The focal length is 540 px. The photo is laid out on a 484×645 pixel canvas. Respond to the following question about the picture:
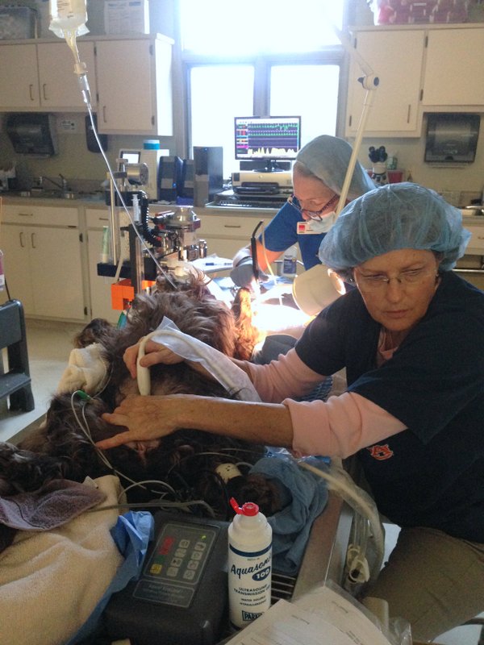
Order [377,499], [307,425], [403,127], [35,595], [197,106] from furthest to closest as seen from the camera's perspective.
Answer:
1. [197,106]
2. [403,127]
3. [377,499]
4. [307,425]
5. [35,595]

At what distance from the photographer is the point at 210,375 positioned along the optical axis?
1220 mm

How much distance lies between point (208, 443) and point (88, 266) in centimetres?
338

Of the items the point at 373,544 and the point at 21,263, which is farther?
the point at 21,263

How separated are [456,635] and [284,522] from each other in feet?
3.93

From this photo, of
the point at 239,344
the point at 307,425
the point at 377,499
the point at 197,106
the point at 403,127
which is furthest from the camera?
the point at 197,106

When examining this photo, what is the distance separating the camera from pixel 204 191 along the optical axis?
390 cm

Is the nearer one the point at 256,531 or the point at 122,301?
the point at 256,531

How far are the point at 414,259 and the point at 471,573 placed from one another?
66 centimetres

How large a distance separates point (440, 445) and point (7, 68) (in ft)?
14.6

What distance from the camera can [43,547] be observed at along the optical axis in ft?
2.39

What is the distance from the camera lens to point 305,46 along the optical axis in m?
4.12

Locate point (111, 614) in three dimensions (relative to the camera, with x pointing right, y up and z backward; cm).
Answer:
(-16, -37, -68)

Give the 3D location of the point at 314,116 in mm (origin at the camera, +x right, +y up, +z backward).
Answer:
(570, 1627, -4270)

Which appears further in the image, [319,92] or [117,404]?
[319,92]

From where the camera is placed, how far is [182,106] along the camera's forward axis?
4391 millimetres

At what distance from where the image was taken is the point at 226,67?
14.3 feet

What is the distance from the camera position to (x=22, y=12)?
13.9ft

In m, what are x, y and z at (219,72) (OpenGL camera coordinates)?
(-0.19, 2.02, -4.38)

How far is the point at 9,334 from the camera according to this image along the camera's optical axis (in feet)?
9.23

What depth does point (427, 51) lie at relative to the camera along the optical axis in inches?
140

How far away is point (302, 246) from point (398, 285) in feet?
3.73

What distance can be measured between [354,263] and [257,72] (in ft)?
11.7
